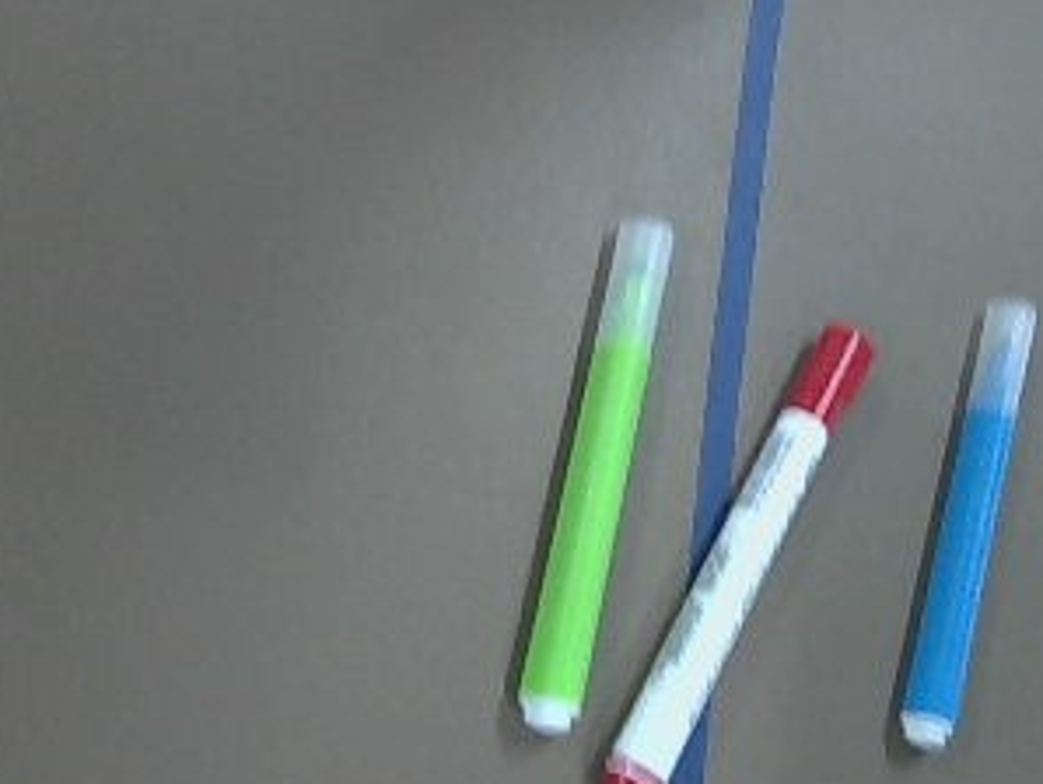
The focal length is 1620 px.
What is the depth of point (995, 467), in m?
0.474
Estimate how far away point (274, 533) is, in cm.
38.3
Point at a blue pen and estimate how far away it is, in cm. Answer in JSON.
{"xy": [1006, 341], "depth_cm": 48.8}
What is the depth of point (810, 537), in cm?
45.4
